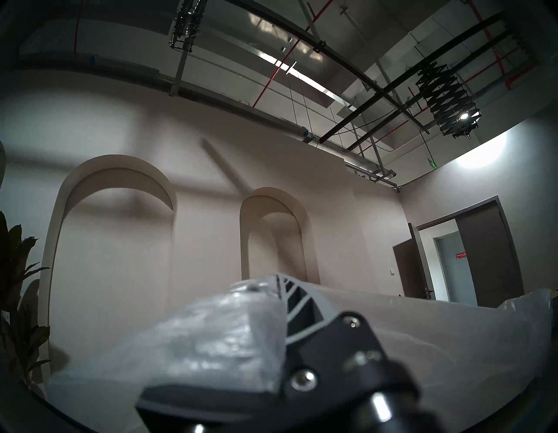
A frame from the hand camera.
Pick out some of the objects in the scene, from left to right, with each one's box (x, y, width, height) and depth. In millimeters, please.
dark brown door: [393, 239, 33, 60]; 3313 mm
dark brown door: [408, 223, 28, 77]; 2861 mm

